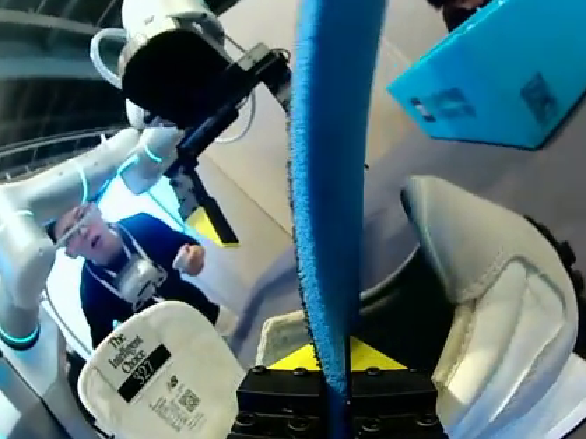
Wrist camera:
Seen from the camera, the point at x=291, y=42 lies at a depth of 144.9 centimetres.
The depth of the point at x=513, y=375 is 6.7 centimetres.
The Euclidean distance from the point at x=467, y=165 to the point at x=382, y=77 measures 140.1 centimetres.
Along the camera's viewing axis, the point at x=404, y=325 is 11.9 centimetres out.
